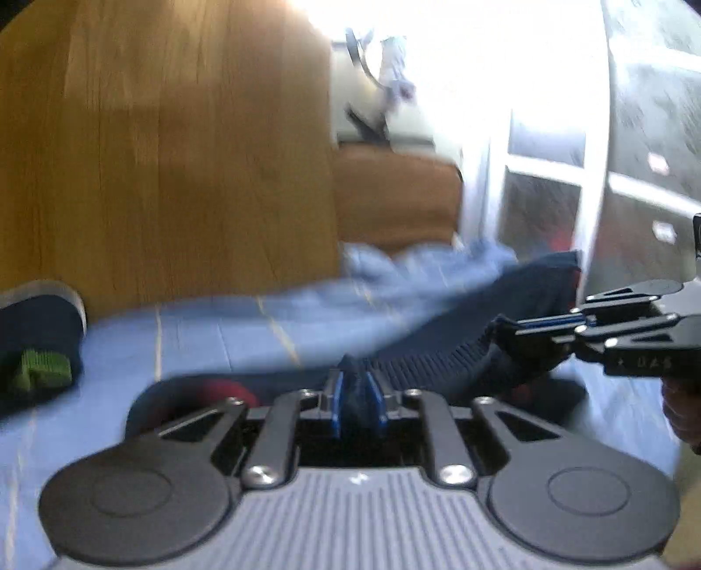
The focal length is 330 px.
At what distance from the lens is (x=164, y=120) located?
13.25 inches

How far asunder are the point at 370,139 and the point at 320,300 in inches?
11.70

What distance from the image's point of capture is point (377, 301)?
1.583ft

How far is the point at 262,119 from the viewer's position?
0.413 metres

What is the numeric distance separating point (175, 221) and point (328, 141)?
26.7 cm

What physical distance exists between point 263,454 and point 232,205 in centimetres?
44.0

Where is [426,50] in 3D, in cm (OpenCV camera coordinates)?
(13.2, -48.6, 49.9)

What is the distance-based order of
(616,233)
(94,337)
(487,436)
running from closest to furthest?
(487,436) < (94,337) < (616,233)

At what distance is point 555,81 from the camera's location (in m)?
0.466

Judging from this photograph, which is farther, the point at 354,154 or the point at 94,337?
the point at 354,154

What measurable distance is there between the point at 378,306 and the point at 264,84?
376 millimetres

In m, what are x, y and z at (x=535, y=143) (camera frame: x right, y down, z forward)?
(0.372, -0.329, 0.566)

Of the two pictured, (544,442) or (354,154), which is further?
(354,154)

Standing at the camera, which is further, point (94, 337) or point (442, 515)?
point (94, 337)

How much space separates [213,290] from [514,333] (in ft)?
1.422

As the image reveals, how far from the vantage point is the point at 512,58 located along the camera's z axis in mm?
531

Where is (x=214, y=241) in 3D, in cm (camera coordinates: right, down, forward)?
(-21.1, -8.4, 44.3)

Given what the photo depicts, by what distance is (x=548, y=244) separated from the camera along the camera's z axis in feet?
1.996

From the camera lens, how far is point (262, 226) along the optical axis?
1.556 feet

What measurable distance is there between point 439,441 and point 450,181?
0.680 metres

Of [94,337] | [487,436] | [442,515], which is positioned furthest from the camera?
[94,337]

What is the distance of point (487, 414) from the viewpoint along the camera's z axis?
0.268 ft

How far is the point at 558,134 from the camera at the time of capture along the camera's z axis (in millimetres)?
512
